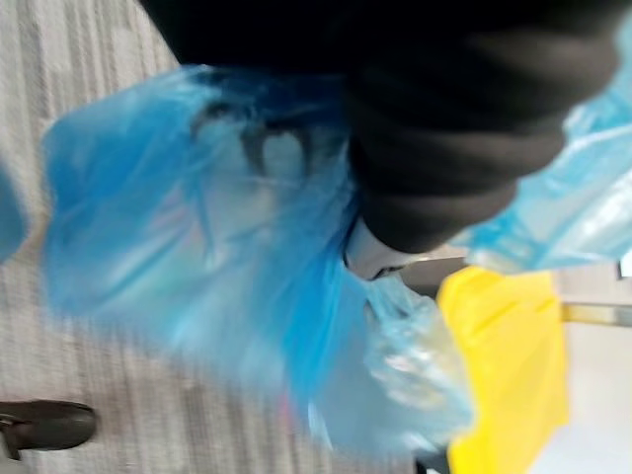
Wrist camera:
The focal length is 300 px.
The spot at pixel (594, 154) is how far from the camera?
approximately 0.08 m
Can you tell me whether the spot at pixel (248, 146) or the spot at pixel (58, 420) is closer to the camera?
the spot at pixel (248, 146)
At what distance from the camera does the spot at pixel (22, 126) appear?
approximately 0.44 m
